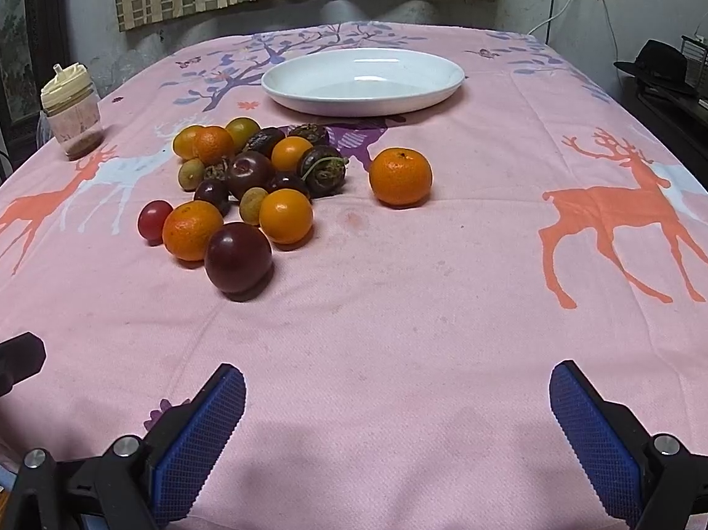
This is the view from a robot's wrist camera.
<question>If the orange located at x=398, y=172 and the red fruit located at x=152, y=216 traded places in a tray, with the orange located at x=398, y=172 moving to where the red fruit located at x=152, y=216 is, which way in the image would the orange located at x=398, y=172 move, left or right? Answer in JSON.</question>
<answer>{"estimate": "left"}</answer>
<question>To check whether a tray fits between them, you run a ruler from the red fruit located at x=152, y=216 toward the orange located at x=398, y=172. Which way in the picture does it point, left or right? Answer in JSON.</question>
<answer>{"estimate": "right"}</answer>
